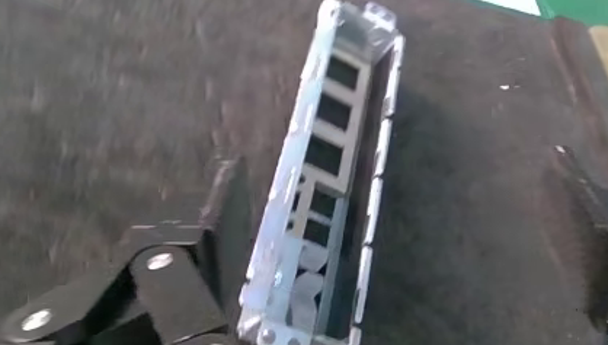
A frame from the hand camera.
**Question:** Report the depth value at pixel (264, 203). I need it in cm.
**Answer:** 20.4

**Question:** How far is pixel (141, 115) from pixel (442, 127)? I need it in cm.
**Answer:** 12.0

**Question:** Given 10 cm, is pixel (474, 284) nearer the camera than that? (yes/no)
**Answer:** no

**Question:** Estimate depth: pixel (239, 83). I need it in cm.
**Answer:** 21.8

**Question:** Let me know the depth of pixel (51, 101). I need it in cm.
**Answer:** 18.7

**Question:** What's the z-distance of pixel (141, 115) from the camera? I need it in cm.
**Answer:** 19.7

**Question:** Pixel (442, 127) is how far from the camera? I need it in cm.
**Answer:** 25.3

